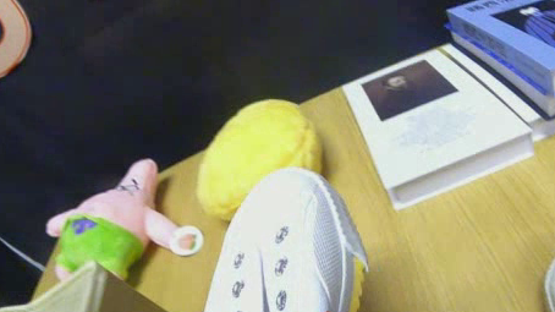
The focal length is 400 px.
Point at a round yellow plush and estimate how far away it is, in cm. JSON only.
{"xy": [257, 154], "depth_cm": 44.1}
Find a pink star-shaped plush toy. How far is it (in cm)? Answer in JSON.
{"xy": [116, 225], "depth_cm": 51.3}
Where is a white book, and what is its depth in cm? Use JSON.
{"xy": [441, 122], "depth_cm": 43.8}
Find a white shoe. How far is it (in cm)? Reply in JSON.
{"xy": [276, 283], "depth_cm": 16.0}
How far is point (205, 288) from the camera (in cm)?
45.7
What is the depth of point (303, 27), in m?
0.692
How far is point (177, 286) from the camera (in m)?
0.482
